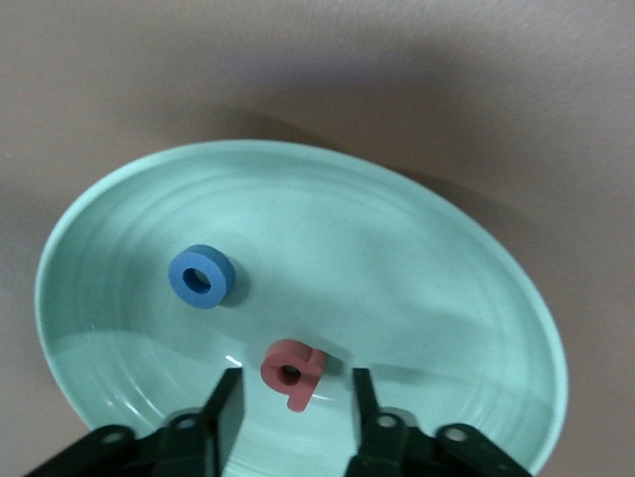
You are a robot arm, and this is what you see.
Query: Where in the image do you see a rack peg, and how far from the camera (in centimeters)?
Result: rack peg not visible
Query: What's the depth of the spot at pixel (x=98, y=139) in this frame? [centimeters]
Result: approximately 14 centimeters
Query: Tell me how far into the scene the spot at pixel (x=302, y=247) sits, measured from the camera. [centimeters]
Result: approximately 14 centimeters
